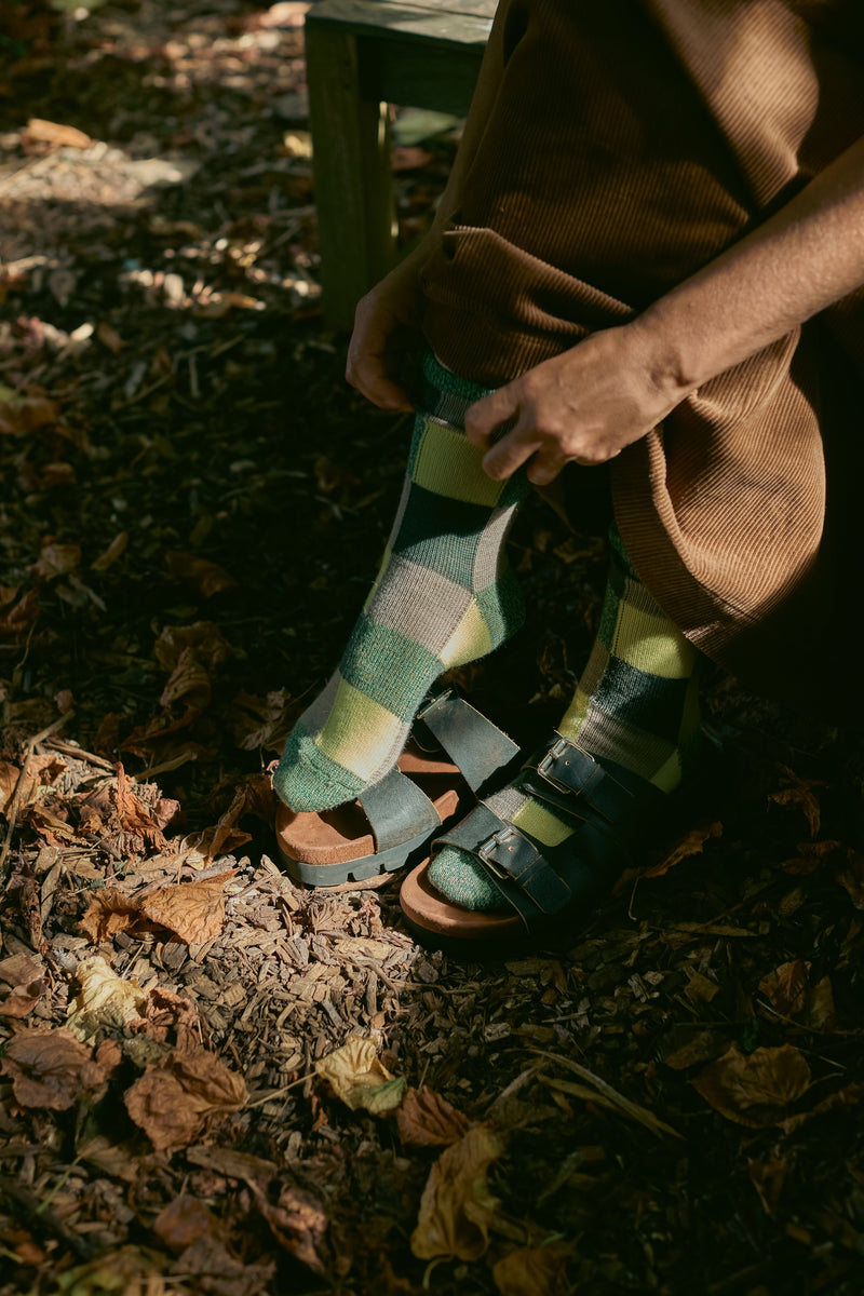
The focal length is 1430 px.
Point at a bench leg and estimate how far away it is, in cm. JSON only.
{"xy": [348, 174], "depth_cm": 148.2}
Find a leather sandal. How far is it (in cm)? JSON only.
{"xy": [537, 863], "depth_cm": 105.2}
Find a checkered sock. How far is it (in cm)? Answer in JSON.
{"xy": [414, 609], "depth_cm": 105.5}
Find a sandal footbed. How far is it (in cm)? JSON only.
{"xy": [351, 819], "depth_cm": 111.4}
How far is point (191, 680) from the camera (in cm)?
125.8
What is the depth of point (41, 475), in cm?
149.7
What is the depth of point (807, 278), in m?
0.868
